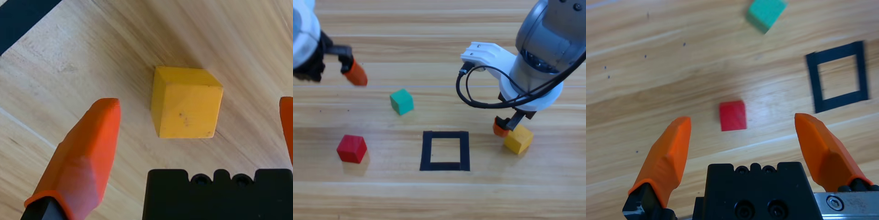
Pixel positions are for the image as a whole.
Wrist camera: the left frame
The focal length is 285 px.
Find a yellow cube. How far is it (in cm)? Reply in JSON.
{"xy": [185, 102], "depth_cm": 18.7}
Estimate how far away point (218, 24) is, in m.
0.215
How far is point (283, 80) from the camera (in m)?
0.251
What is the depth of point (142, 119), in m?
0.226
